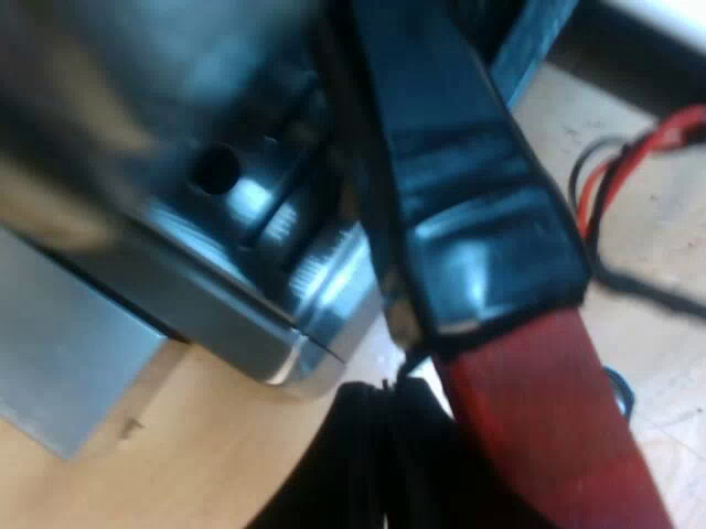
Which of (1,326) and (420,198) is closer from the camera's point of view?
(420,198)

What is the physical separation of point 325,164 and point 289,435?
4.50 inches

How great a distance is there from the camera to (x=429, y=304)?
0.089 m

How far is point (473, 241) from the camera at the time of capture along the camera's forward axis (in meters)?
0.091

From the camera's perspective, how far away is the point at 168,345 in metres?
0.242

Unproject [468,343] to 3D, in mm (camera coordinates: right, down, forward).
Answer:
(14, 8, 88)

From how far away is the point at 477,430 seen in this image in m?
0.088

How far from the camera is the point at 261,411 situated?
0.276 m

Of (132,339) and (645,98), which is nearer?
(132,339)

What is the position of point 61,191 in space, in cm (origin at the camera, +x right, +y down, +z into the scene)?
(-10.3, -3.1, 23.0)

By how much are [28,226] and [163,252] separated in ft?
0.150

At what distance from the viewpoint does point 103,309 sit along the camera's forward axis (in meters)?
0.234

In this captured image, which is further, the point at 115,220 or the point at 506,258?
the point at 115,220

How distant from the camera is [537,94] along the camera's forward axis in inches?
12.03

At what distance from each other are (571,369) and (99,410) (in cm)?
18.6

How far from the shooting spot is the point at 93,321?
0.768 ft

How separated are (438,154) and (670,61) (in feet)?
0.869

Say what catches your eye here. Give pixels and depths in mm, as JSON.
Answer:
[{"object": "holder", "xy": [275, 309], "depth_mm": 221}, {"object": "glossy black handle", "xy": [474, 220], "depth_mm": 92}, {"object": "table", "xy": [188, 441], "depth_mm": 273}, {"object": "counter", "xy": [221, 452], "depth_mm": 273}]
